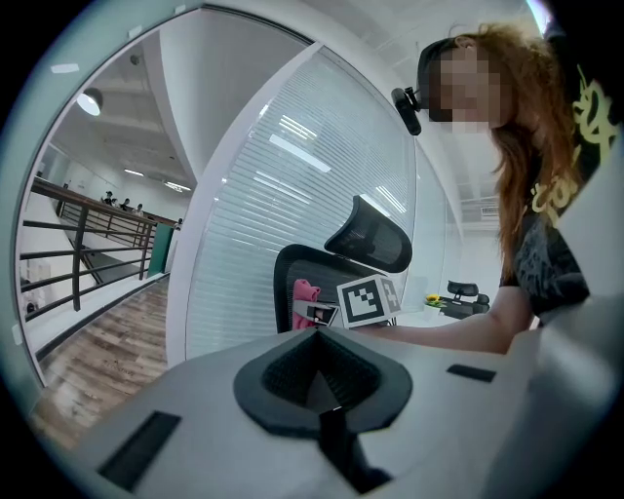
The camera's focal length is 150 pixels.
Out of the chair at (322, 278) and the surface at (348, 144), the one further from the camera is the surface at (348, 144).
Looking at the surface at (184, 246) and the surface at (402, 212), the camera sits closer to the surface at (184, 246).
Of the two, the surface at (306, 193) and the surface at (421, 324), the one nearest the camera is the surface at (306, 193).
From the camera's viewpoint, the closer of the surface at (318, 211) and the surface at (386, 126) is the surface at (318, 211).
